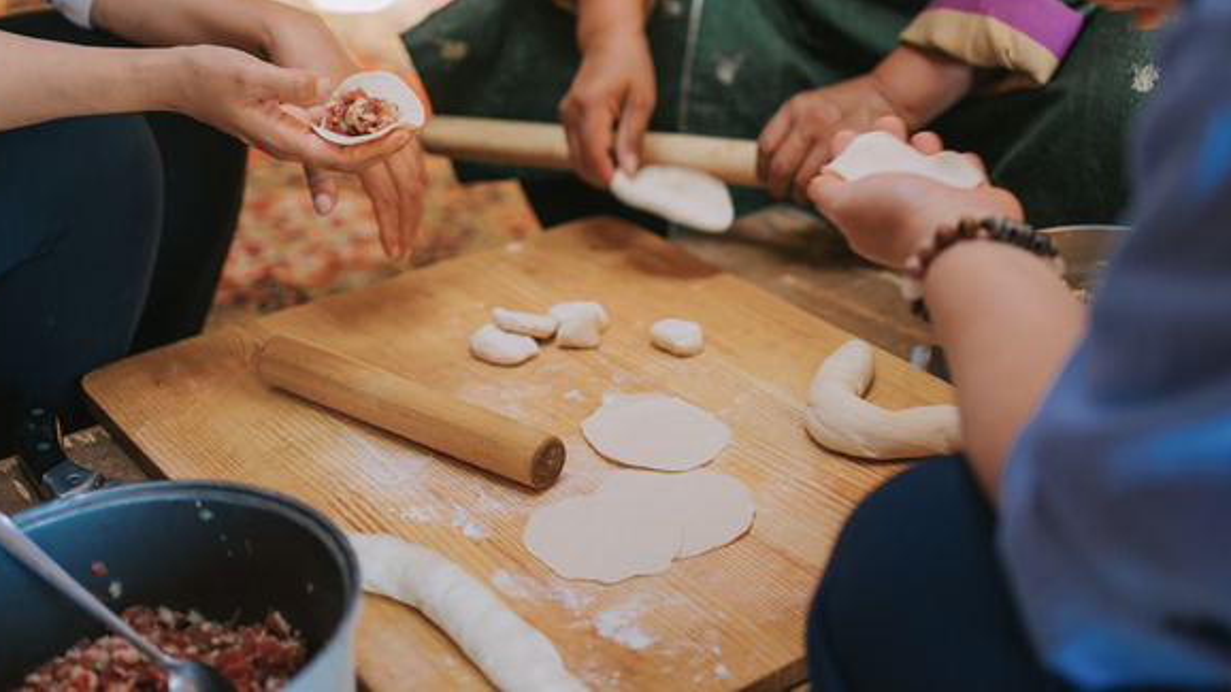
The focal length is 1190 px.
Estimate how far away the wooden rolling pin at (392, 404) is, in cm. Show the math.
Opposite edges: (259, 351), (562, 469)
Actual size ≈ 28.9 cm
Apparent size = √((562 - 259)² + (469 - 351)²) = 325 px
Distance = focal length · actual size / apparent size = 1190 · 28.9 / 325 = 105.8 cm
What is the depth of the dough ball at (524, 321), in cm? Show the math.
Opposite edges: (492, 319), (558, 329)
Actual size ≈ 7.1 cm
Apparent size = √((558 - 492)² + (329 - 319)²) = 67 px
Distance = focal length · actual size / apparent size = 1190 · 7.1 / 67 = 126.1 cm
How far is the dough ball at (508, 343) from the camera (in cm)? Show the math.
Opposite edges: (470, 335), (534, 357)
Actual size ≈ 7.0 cm
Apparent size = √((534 - 470)² + (357 - 335)²) = 68 px
Distance = focal length · actual size / apparent size = 1190 · 7.0 / 68 = 122.5 cm
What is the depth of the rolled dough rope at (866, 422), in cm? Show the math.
Opposite edges: (803, 411), (958, 411)
Actual size ≈ 13.8 cm
Apparent size = 958 - 803 = 155 px
Distance = focal length · actual size / apparent size = 1190 · 13.8 / 155 = 105.9 cm
